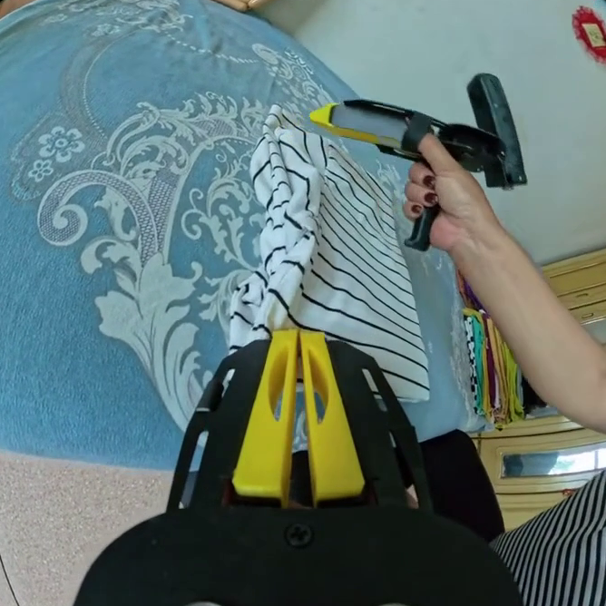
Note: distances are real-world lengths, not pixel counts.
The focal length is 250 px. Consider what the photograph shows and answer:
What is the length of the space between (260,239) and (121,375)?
21.1 cm

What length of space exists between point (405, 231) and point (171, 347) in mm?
685

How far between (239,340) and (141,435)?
11.7cm

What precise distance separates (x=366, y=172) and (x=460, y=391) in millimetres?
759

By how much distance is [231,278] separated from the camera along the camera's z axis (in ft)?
0.84

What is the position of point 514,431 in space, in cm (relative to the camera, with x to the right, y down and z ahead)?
(183.8, 101.1, 153.6)

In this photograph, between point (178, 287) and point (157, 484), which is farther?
point (157, 484)

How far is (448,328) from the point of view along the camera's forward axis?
82.6 centimetres

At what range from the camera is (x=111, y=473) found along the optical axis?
54.4 cm

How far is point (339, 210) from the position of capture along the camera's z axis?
419 mm

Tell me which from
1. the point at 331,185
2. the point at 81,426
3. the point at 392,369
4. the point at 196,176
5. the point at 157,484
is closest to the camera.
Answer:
the point at 81,426

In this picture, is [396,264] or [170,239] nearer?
[170,239]

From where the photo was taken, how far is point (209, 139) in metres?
0.29

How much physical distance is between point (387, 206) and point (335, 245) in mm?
369

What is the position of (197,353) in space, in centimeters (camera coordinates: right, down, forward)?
(-9.0, 4.1, 20.3)

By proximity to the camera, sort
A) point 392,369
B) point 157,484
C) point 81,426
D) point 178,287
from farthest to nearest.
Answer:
point 157,484
point 392,369
point 178,287
point 81,426

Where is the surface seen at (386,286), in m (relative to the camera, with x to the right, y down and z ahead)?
(0.144, -0.032, 0.434)

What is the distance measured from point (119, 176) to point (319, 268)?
24.0cm

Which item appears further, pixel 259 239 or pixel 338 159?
pixel 338 159

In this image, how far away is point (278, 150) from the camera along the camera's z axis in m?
0.34

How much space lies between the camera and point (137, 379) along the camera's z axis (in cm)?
16.0

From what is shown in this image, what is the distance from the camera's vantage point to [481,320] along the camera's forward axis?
3.459ft

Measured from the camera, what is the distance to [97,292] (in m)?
0.16
